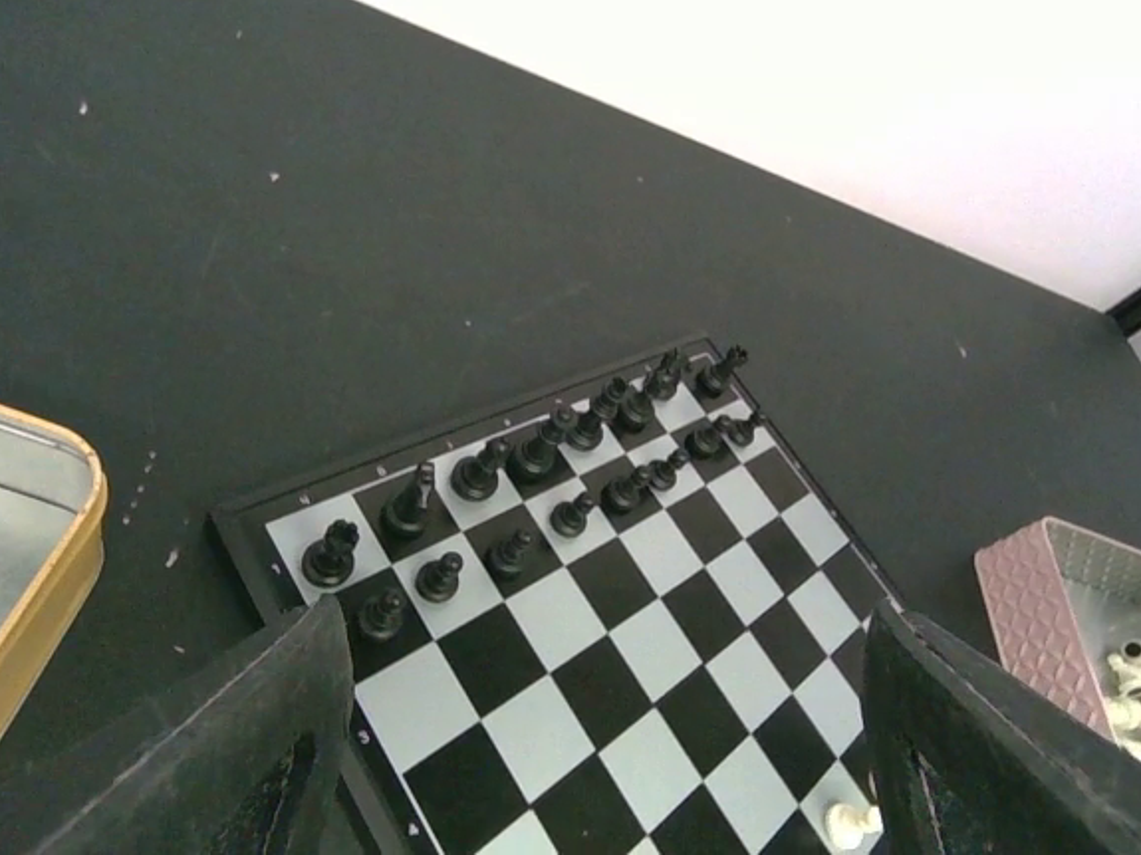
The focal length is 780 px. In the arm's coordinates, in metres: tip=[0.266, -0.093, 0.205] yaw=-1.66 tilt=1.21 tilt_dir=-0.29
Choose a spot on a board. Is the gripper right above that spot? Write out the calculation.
Board: pixel (643, 695)
Spot straight below the gripper: below the image
Gap right in the image ≈ 0.109 m
Gap up in the image ≈ 0.068 m
Image right, in the arm's axes = (cos(yaw), sin(yaw)) = (cos(-1.66), sin(-1.66)) = (-0.089, -0.996)
Image up, in the arm's axes = (-sin(yaw), cos(yaw)) = (0.996, -0.089)
Move = gap right × image right + gap up × image up = 0.109 × (-0.089, -0.996) + 0.068 × (0.996, -0.089) = (0.058, -0.115) m
Target = tip + move = (0.266, -0.093) + (0.058, -0.115) = (0.324, -0.208) m
Distance to move = √(0.058² + (-0.115)²) = 0.129 m
Lined up (within 0.02 m)? 0.129 ≥ 0.02, so no
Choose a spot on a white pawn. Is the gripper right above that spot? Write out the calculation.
White pawn: pixel (850, 824)
Spot straight below the gripper: below the image
Gap right in the image ≈ 0.204 m
Gap up in the image ≈ 0.032 m
Image right, in the arm's axes = (cos(yaw), sin(yaw)) = (cos(-1.66), sin(-1.66)) = (-0.089, -0.996)
Image up, in the arm's axes = (-sin(yaw), cos(yaw)) = (0.996, -0.089)
Move = gap right × image right + gap up × image up = 0.204 × (-0.089, -0.996) + 0.032 × (0.996, -0.089) = (0.014, -0.206) m
Target = tip + move = (0.266, -0.093) + (0.014, -0.206) = (0.280, -0.299) m
Distance to move = √(0.014² + (-0.206)²) = 0.206 m
Lined up (within 0.02 m)? 0.206 ≥ 0.02, so no
